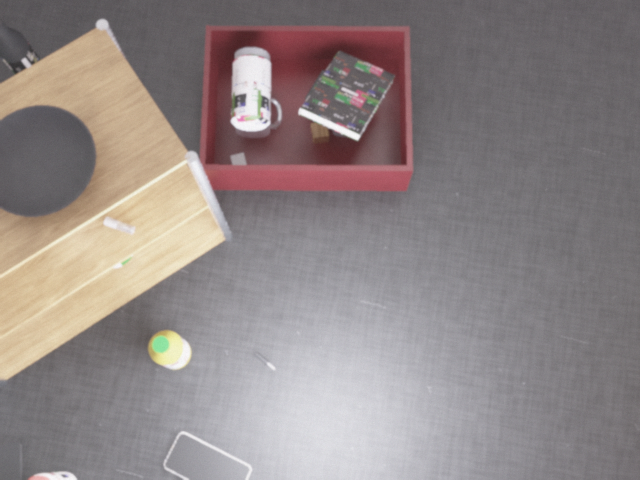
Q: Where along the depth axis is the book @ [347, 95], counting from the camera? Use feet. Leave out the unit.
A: 5.0
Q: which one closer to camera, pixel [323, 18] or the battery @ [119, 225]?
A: battery @ [119, 225]
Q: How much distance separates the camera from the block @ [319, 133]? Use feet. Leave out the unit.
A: 5.3
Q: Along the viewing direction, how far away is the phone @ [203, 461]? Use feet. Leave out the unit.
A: 4.8
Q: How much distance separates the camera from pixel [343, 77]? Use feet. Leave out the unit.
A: 5.1
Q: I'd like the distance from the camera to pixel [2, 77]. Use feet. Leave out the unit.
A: 5.5
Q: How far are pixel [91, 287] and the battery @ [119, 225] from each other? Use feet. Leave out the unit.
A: 0.9
